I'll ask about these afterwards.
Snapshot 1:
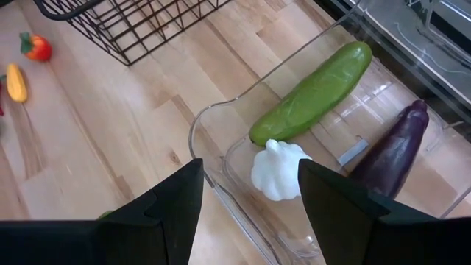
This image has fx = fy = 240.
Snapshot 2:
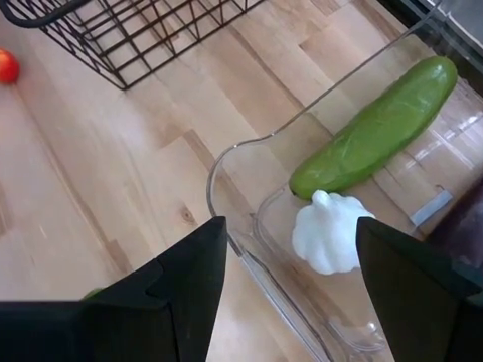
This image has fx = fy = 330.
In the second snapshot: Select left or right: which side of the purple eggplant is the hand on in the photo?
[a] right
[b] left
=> b
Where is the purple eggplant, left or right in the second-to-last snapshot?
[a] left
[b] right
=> b
